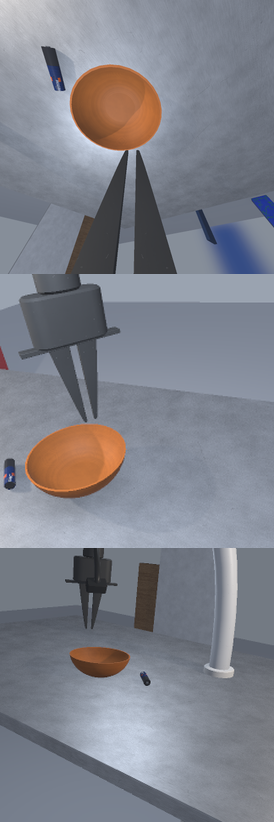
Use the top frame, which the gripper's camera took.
What depth does the camera see the bowl at pixel (x=115, y=107) at in cm? Use a full sentence.
The depth of the bowl at pixel (x=115, y=107) is 23.4 centimeters.
What depth does the camera see the battery at pixel (x=54, y=68) at in cm? Use a full sentence.
The depth of the battery at pixel (x=54, y=68) is 18.0 centimeters.
What depth does the camera see point (x=210, y=15) at in cm? Use a full sentence.
The depth of point (x=210, y=15) is 15.6 centimeters.
What depth does the camera see point (x=224, y=91) at in cm? Use a full sentence.
The depth of point (x=224, y=91) is 21.9 centimeters.
What depth does the camera see point (x=47, y=196) at in cm? Use a full sentence.
The depth of point (x=47, y=196) is 48.1 centimeters.
